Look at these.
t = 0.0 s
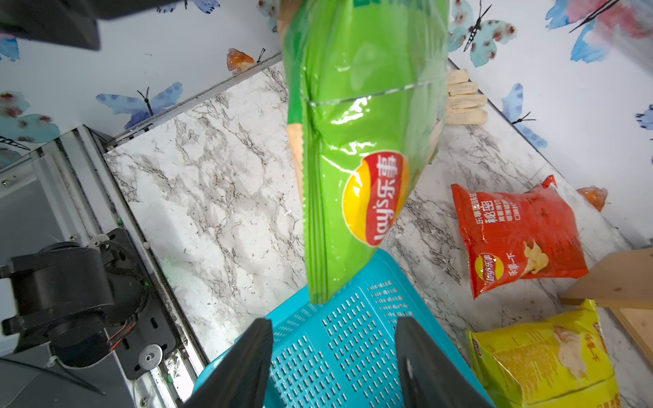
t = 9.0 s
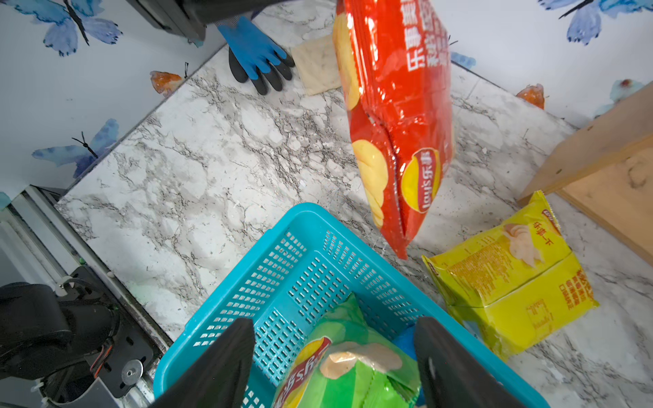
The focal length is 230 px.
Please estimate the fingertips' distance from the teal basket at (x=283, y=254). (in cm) 23.2 centimetres
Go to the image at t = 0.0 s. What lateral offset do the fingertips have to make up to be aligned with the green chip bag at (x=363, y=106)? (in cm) right: 1.2 centimetres
